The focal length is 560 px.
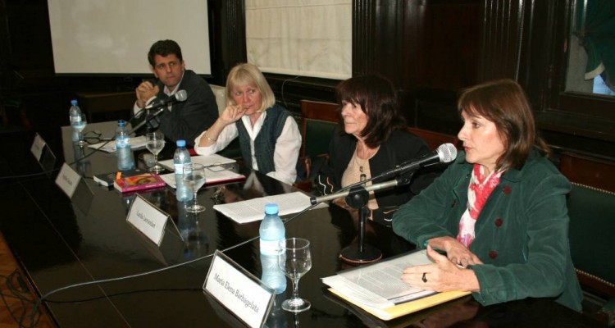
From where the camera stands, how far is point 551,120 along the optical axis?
253cm

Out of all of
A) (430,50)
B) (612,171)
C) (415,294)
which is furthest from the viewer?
(430,50)

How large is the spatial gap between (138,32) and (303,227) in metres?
4.04

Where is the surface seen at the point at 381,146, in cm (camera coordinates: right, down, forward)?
(30, -7, 228)

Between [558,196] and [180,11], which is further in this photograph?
[180,11]

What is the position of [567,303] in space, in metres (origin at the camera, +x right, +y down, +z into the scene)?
(0.70, 0.38, 1.51)

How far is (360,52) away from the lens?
350 cm

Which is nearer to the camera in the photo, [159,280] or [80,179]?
[159,280]

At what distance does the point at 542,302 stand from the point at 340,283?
0.46 meters

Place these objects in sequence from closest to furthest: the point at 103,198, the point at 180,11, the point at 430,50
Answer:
1. the point at 103,198
2. the point at 430,50
3. the point at 180,11

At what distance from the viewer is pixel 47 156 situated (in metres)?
2.83

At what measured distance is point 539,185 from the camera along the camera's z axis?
1.50 meters

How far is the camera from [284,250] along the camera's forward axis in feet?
3.96

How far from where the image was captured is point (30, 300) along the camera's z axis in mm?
2861

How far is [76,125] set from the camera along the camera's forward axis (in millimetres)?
3215

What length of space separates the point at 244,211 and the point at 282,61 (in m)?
2.59

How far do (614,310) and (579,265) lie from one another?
337 mm

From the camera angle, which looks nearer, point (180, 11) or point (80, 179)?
point (80, 179)

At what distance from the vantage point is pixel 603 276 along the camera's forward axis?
1671mm

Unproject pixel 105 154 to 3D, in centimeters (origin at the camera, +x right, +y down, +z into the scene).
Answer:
(-104, -5, 288)

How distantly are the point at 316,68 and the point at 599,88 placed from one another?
2040mm

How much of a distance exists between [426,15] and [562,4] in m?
0.82

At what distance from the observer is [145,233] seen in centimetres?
175
